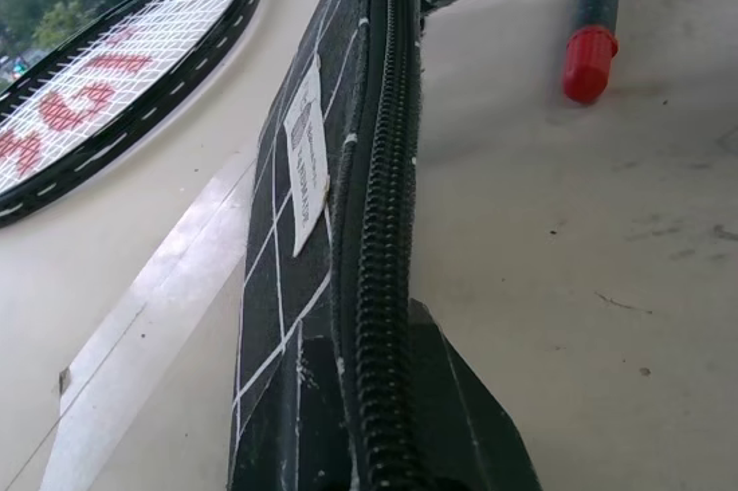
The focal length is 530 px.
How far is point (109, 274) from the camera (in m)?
0.279
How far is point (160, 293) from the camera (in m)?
0.247
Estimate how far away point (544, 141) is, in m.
0.190
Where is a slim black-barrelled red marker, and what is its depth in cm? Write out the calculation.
Position in the image: (593, 46)
Edges: (573, 30), (613, 35)
Apparent span = √((613 − 573)² + (35 − 30)²) = 40 px
Real span ≈ 1.4 cm
Distance = focal length × real span / apparent span = 530 × 1.4 / 40 = 18.6 cm
